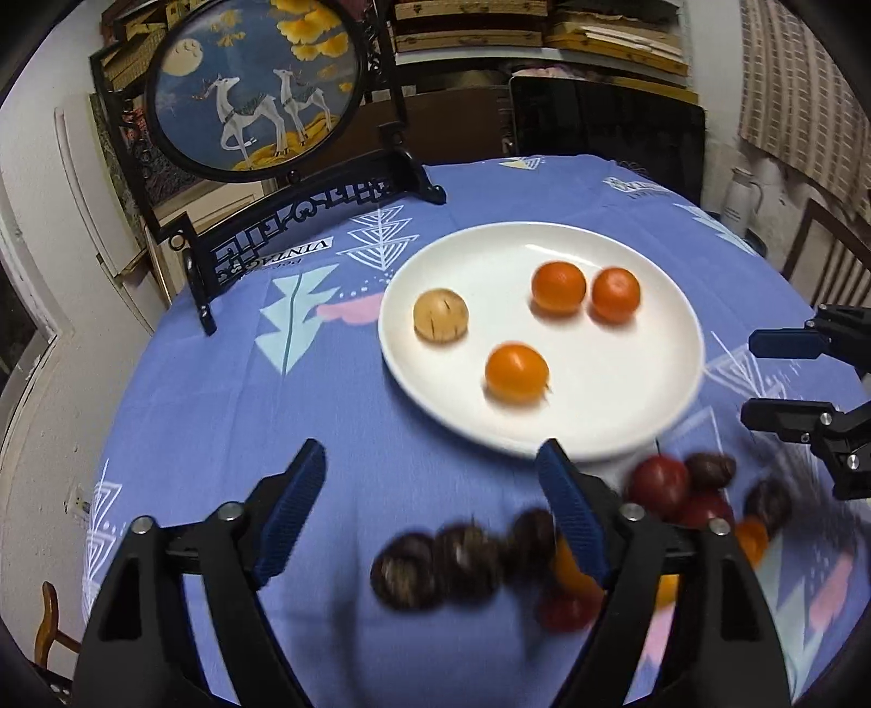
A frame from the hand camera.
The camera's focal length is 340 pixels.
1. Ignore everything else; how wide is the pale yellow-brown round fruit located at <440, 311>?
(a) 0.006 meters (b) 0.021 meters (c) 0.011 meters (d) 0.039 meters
d
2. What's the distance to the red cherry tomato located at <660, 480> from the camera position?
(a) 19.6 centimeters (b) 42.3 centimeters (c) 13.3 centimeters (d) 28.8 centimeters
c
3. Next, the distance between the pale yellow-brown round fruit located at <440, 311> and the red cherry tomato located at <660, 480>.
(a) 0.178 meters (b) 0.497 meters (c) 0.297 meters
a
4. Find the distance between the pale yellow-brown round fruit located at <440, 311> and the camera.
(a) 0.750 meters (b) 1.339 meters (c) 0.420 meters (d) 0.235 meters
d
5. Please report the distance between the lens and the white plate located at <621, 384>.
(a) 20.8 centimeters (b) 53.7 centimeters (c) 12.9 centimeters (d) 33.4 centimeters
a
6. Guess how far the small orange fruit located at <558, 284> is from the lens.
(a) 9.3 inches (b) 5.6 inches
a
